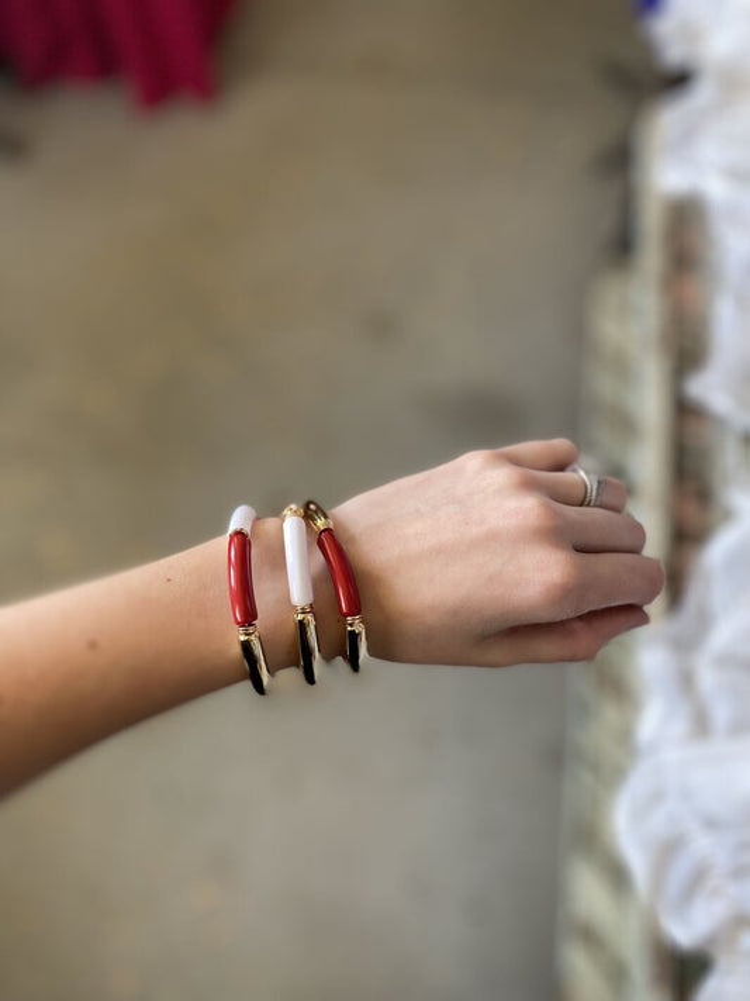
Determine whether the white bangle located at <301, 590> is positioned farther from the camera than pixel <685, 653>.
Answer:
No
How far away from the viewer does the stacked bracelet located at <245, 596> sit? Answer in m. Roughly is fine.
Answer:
That's 0.50 m.
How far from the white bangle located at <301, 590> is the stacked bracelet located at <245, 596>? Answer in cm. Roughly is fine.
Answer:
Close to 2 cm.
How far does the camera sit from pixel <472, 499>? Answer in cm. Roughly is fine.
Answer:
It's roughly 53 cm from the lens.
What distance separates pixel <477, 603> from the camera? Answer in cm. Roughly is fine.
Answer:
Looks like 52 cm.
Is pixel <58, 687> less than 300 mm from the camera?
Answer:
No
